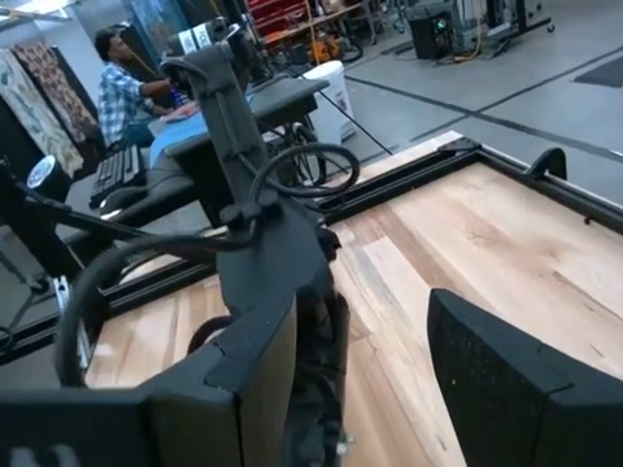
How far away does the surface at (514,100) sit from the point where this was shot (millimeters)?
Around 3648 mm
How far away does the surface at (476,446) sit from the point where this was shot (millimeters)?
Around 80 mm
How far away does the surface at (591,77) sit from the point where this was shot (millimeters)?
Around 3467 mm
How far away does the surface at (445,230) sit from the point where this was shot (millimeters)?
Around 644 mm
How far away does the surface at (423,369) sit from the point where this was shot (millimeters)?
Around 433 mm
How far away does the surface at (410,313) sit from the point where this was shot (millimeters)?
Around 513 mm
